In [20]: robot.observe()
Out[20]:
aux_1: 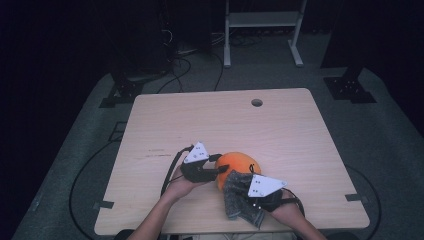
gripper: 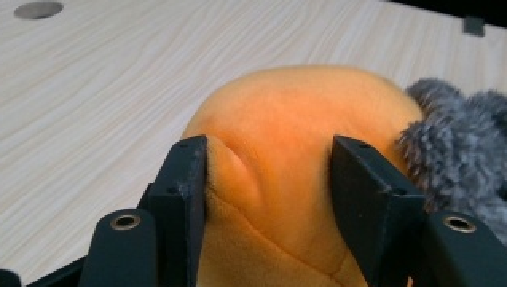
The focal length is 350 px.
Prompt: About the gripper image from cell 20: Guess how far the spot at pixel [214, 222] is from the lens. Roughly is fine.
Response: Its depth is about 9 centimeters.

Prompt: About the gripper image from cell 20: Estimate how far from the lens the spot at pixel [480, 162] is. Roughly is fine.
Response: About 10 centimeters.

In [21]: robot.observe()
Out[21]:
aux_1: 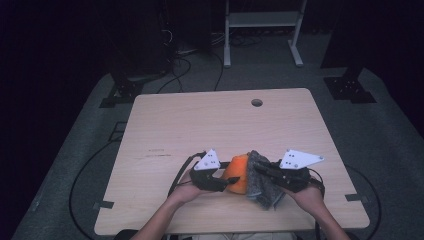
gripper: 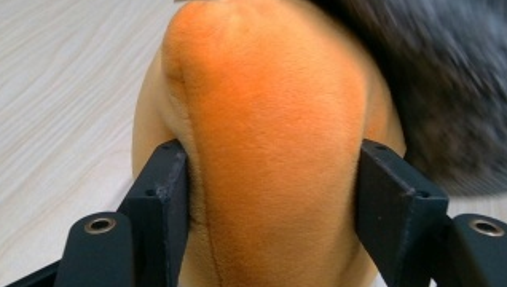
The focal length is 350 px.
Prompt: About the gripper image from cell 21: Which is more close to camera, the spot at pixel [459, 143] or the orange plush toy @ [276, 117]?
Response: The nearer one is the orange plush toy @ [276, 117].

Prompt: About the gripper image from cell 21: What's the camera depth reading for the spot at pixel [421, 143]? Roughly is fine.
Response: Maybe 12 centimeters.

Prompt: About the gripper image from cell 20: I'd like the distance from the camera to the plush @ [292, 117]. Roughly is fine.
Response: It's 10 centimeters away.

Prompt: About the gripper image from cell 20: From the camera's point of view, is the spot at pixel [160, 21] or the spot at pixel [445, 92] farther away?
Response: The spot at pixel [160, 21], by depth.

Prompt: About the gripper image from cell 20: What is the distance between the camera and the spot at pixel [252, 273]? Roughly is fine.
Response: Around 9 centimeters.

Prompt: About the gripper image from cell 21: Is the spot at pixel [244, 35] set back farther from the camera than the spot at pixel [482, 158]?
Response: Nope

